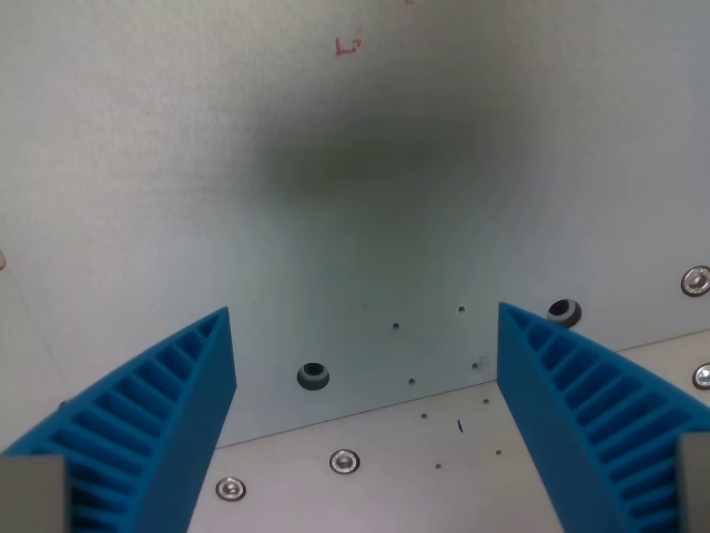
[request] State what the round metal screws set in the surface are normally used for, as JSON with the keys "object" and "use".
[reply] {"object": "screw", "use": "fastening parts together"}
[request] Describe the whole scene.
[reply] Two blue ribbed gripper fingers reach in from the lower left and lower right over a pale, mostly bare surface. The surface has a seam near the bottom, with screws, small holes and two larger dark holes around it. There is a small red mark near the top.
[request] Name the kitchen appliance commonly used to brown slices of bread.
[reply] A toaster
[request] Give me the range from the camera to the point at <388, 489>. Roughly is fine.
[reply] approx. 41 cm
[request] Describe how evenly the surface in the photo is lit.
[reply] The lighting is uneven, with a dark, soft-edged patch in the upper middle of an otherwise pale surface.
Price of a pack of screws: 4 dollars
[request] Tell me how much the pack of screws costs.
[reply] 4 dollars
